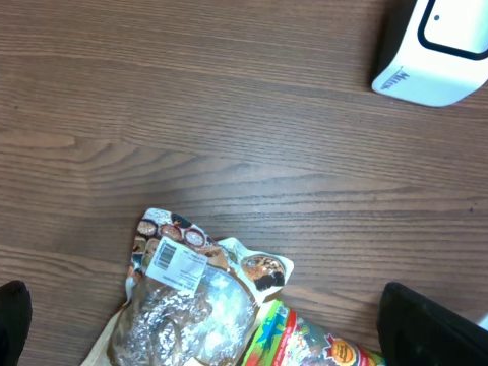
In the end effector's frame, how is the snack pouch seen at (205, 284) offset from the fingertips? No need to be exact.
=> right 5 mm; down 144 mm; forward 161 mm
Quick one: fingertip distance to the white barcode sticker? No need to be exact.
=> 216 mm
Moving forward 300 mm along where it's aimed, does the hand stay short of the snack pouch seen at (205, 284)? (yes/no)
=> no
